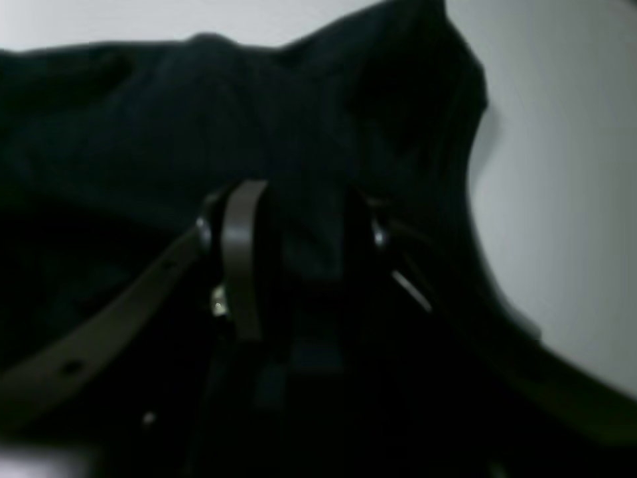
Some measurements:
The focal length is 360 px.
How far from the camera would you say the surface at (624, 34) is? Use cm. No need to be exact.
Somewhere near 33 cm.

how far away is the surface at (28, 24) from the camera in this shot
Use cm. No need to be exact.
Roughly 19 cm.

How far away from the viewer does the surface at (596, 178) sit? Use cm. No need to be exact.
Close to 28 cm.

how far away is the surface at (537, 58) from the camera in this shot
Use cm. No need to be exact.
Estimated at 30 cm.

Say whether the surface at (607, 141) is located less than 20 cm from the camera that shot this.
no

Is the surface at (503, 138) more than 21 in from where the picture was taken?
no

